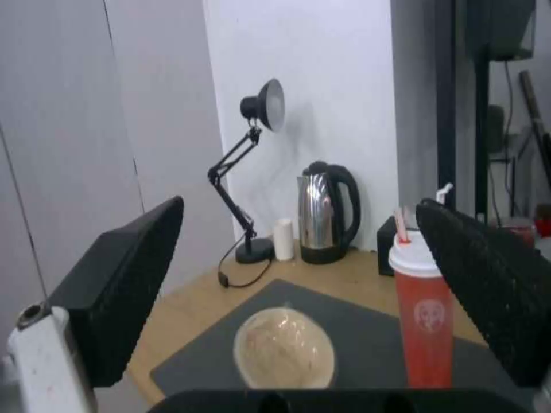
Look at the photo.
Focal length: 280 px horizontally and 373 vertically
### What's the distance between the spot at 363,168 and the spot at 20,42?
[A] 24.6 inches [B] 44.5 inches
B

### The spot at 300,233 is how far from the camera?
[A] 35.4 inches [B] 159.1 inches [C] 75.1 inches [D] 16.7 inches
A

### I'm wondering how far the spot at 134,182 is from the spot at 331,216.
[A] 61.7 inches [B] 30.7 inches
B

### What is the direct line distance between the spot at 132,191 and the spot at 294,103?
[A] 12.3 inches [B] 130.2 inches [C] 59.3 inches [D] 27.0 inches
D

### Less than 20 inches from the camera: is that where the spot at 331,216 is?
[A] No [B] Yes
A

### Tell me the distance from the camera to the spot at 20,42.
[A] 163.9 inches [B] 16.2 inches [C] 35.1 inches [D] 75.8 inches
C

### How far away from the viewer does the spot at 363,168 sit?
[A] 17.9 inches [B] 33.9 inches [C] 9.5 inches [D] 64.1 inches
B

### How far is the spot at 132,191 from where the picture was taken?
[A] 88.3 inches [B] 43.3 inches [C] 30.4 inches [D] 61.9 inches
B

